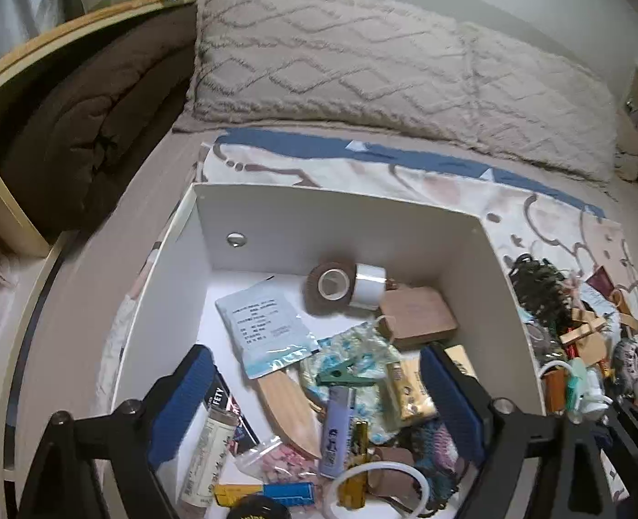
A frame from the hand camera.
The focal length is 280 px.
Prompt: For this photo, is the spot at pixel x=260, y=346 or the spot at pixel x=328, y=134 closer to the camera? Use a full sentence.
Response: Looking at the spot at pixel x=260, y=346 and the spot at pixel x=328, y=134, the camera sits closer to the spot at pixel x=260, y=346.

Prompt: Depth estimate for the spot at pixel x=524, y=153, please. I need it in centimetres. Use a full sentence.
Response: Looking through the camera, the spot at pixel x=524, y=153 is about 55.4 centimetres away.

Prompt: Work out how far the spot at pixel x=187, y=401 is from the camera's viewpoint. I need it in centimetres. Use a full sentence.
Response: Looking through the camera, the spot at pixel x=187, y=401 is about 8.0 centimetres away.

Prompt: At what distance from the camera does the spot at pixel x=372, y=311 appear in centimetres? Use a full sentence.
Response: The camera is separated from the spot at pixel x=372, y=311 by 28.1 centimetres.

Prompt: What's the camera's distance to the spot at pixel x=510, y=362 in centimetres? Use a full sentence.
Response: Along the camera's viewing axis, the spot at pixel x=510, y=362 is 16.9 centimetres out.

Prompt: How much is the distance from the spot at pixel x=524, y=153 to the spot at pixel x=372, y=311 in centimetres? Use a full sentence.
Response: The estimated distance from the spot at pixel x=372, y=311 to the spot at pixel x=524, y=153 is 64.3 centimetres.

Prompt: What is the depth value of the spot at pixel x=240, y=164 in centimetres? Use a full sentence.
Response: The scene depth at the spot at pixel x=240, y=164 is 37.5 centimetres.

